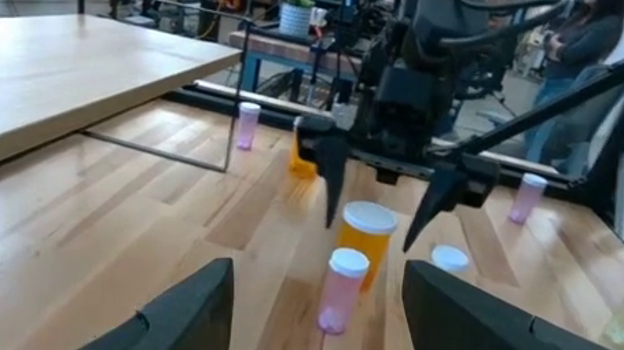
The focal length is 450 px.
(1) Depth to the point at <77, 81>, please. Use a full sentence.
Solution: The point at <77, 81> lies at roughly 27.0 centimeters from the camera.
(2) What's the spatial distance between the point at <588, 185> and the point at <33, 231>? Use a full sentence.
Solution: The vector from the point at <588, 185> to the point at <33, 231> has a length of 74.0 centimeters.
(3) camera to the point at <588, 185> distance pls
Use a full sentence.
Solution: The point at <588, 185> has a depth from the camera of 69.9 centimeters.
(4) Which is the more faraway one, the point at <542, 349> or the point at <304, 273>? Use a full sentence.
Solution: Comparing the point at <542, 349> with the point at <304, 273>, the object at greater depth is the point at <304, 273>.
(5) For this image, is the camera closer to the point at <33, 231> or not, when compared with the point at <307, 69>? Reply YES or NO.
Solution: YES
